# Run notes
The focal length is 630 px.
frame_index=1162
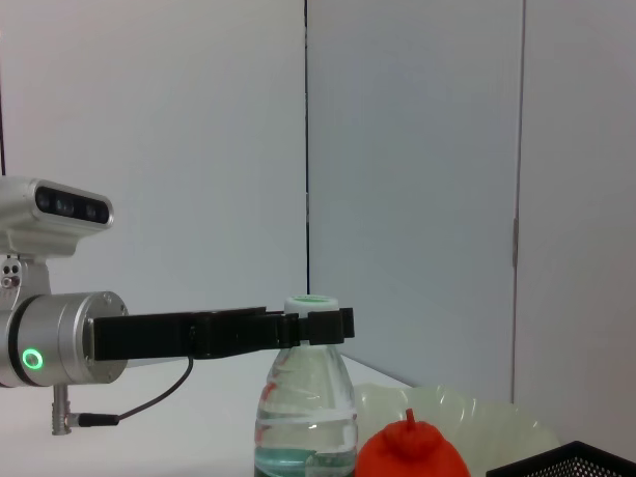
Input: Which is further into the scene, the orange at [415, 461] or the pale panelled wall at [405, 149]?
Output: The pale panelled wall.
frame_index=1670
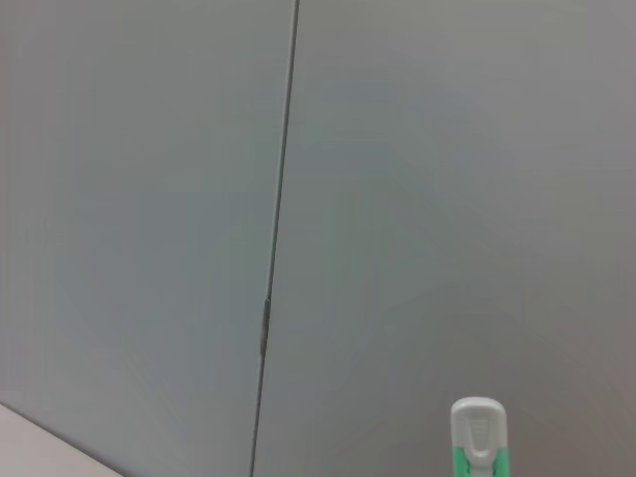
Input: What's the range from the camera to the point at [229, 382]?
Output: About 533 millimeters.
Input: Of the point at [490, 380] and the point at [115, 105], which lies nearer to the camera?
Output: The point at [490, 380].
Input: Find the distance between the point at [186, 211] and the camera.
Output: About 542 millimeters.
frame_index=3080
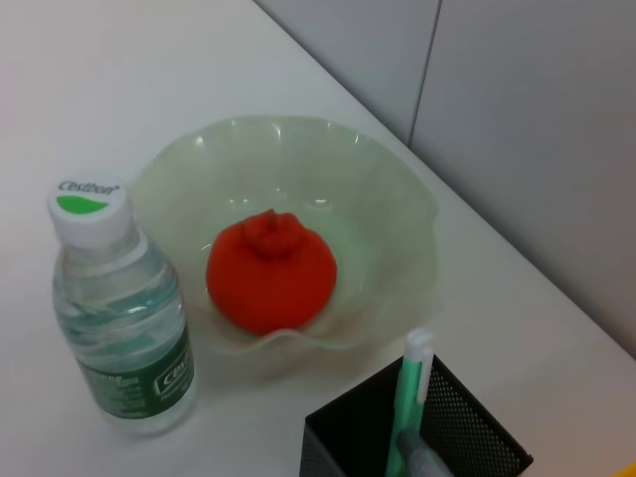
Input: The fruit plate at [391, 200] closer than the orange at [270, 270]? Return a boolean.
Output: False
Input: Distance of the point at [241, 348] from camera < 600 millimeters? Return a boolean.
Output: True
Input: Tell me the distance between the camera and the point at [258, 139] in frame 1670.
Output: About 491 millimeters.
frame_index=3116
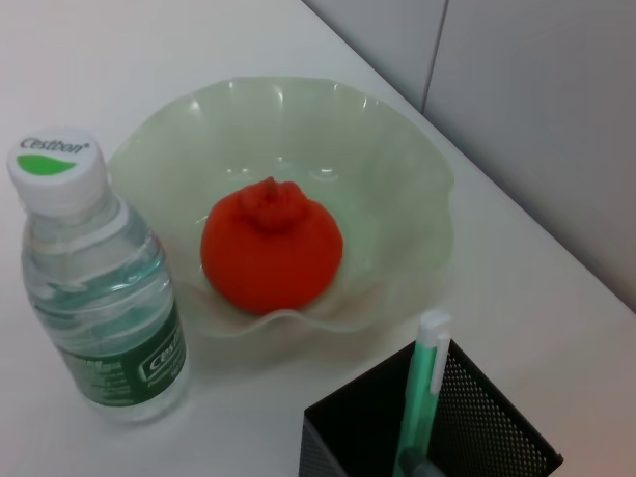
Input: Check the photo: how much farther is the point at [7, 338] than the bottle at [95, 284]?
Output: About 122 millimeters.
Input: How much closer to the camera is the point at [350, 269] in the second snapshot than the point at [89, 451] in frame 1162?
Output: 131 millimeters.
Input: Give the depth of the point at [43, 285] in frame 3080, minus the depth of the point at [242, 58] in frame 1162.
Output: -436 millimeters.
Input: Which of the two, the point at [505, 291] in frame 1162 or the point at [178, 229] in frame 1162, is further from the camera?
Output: The point at [178, 229] in frame 1162.
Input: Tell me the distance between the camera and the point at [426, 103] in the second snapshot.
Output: About 410 millimeters.
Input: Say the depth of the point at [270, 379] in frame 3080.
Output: About 408 millimeters.
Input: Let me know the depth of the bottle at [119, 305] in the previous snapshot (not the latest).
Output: About 289 millimeters.
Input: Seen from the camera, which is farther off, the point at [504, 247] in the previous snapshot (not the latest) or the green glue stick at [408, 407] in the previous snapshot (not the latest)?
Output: The point at [504, 247] in the previous snapshot (not the latest).
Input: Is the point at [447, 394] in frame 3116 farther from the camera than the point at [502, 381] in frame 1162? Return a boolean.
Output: False
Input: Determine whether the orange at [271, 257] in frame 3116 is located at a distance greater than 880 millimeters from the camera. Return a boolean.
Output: False
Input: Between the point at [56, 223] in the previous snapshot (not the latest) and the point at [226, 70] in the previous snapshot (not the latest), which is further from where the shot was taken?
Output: The point at [226, 70] in the previous snapshot (not the latest).
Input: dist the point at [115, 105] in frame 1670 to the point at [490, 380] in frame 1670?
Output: About 401 millimeters.
